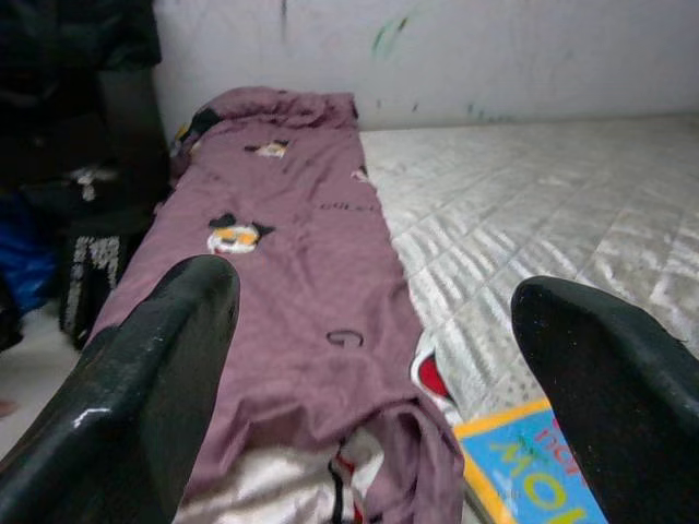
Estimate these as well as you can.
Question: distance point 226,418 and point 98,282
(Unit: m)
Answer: About 0.837m, straight-line.

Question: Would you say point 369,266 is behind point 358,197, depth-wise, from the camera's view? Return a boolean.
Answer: False

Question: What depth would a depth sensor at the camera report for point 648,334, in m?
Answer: Roughly 0.067m.

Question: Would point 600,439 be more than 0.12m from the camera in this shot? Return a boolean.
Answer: False

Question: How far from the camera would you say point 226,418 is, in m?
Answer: About 0.313m.

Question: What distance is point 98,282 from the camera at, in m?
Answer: Estimated at 0.993m.

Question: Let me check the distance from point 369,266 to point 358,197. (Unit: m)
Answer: 0.265m

